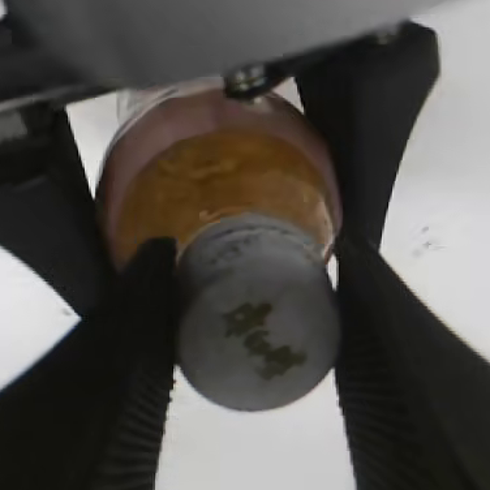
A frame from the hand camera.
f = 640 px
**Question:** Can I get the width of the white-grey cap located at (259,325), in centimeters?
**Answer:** 2.5 centimeters

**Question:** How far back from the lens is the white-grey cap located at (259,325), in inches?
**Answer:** 4.0 inches

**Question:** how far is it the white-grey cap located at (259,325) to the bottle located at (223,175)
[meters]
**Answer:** 0.039 meters

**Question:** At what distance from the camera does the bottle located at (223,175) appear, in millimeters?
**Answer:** 133 millimeters

